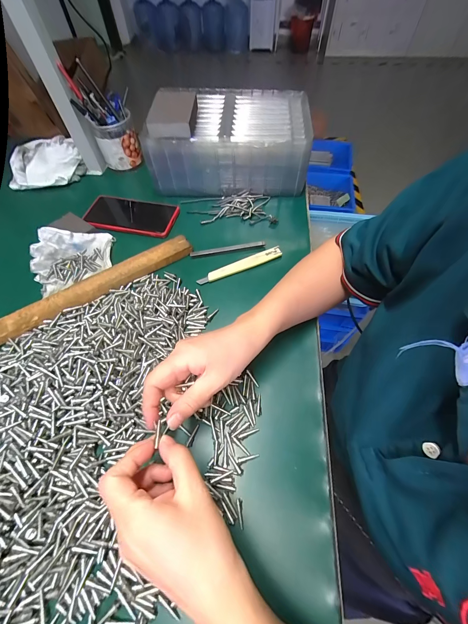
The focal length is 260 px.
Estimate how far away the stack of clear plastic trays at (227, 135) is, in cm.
50.5
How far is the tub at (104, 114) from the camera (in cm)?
50.0
